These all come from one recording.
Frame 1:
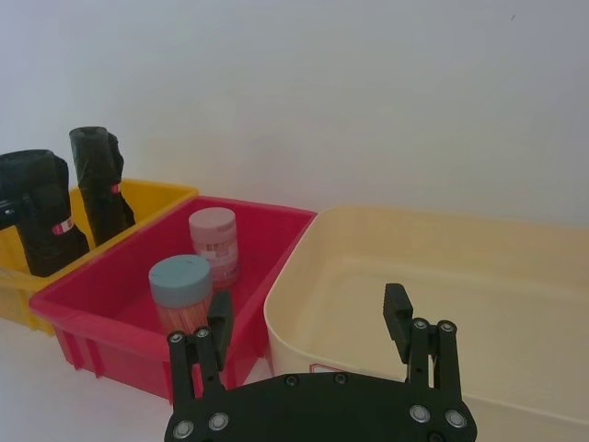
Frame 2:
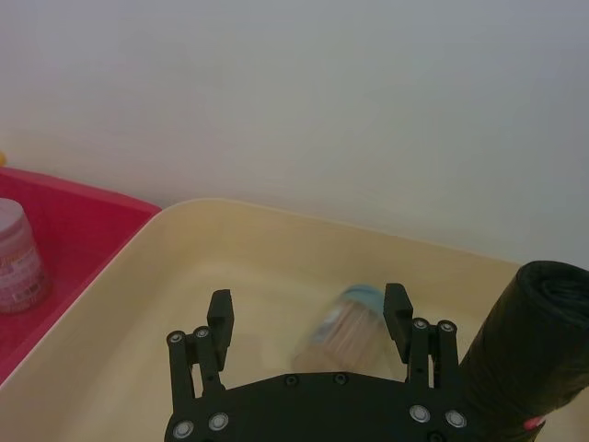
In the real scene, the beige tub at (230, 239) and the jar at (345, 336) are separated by 0.135 m, point to point.
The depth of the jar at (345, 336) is 0.274 m.
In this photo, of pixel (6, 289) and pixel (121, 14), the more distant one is pixel (121, 14).
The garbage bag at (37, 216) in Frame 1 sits 0.334 m from the camera.
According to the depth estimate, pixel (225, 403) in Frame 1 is 0.107 m from the camera.
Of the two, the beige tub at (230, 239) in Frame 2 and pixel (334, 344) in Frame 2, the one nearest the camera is pixel (334, 344) in Frame 2.
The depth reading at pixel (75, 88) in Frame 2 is 0.373 m.
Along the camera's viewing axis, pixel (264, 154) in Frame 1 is 0.526 m out.
